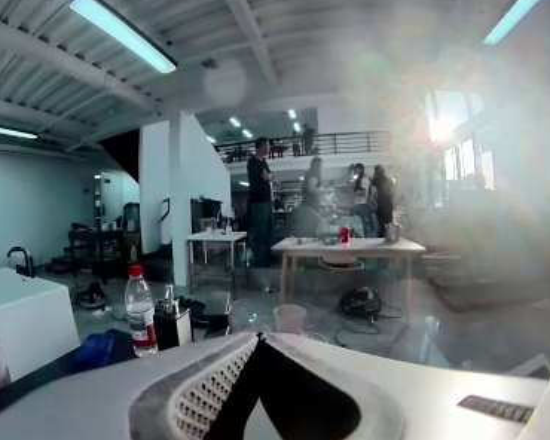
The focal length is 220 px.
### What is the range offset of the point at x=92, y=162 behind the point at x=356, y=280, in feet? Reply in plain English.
Roughly 5.6 feet farther from the camera.

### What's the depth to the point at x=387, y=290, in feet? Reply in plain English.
9.4 feet.

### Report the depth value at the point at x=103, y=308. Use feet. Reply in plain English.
7.5 feet or so.

